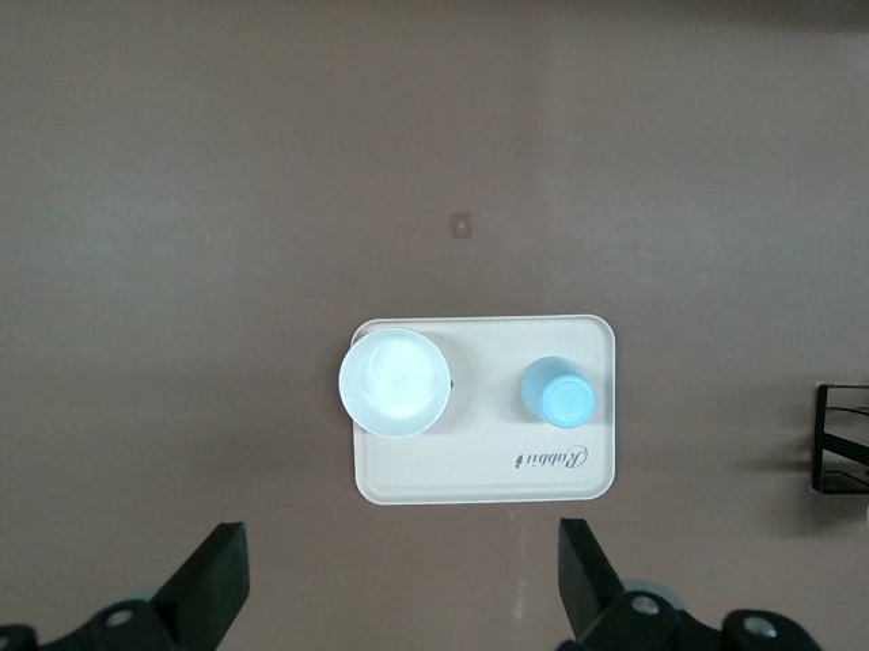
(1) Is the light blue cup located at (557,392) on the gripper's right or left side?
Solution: Right
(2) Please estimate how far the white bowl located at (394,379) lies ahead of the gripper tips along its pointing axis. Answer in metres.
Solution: 0.431 m
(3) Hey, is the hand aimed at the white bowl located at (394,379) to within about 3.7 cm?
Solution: No
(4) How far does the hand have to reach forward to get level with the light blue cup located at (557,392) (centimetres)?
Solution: 36.2 cm
